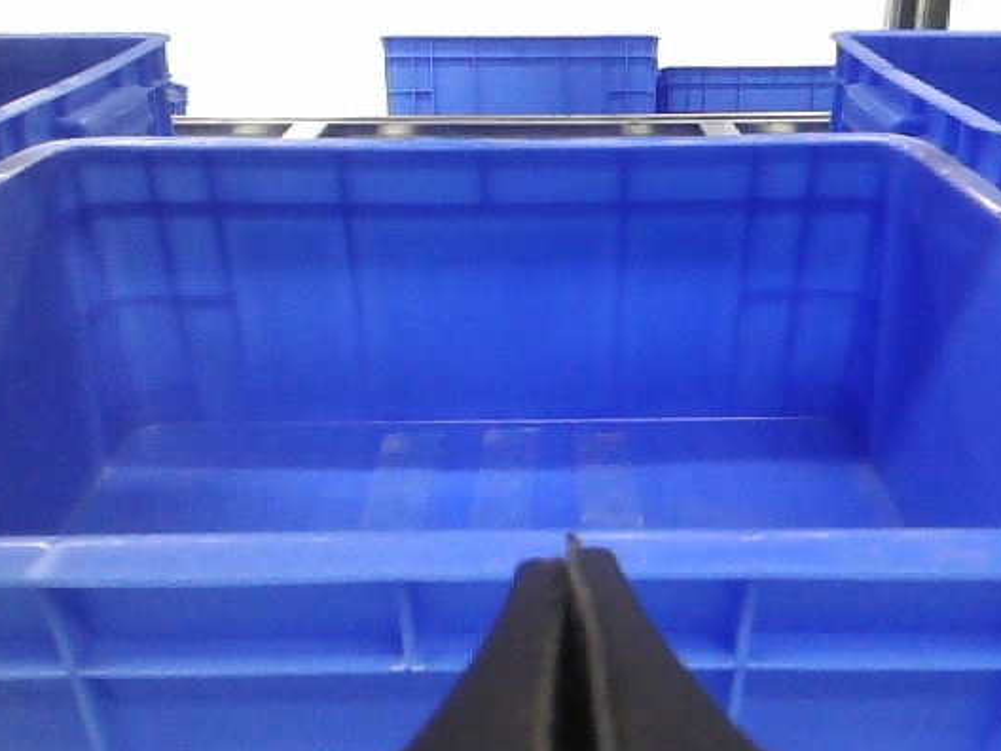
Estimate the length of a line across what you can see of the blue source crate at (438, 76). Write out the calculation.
Physical size ≈ 42.6 cm
Edge pixels: (387, 75), (656, 75)
Size in pixels = 656 − 387 = 269 px
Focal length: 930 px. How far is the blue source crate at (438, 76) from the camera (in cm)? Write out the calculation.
Distance = focal length × physical size / size in pixels = 930 × 42.6 / 269 = 147.3 cm
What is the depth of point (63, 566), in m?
0.180
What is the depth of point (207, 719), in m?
0.205
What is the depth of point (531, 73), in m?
1.482
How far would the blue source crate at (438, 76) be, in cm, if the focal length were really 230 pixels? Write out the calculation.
Distance = focal length × physical size / size in pixels = 230 × 42.6 / 269 = 36.4 cm
